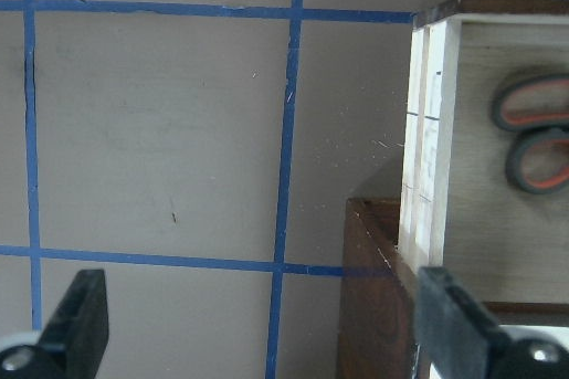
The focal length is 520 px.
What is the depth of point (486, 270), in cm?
34.8
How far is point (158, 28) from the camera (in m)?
0.459
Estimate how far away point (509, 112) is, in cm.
33.6
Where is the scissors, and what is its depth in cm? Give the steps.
Position in the image: (530, 107)
Opposite edges: (530, 79), (530, 191)
Apparent size = 191 - 79 = 112 px
Actual size ≈ 7.3 cm
Depth = focal length · actual size / apparent size = 520 · 7.3 / 112 = 33.9 cm
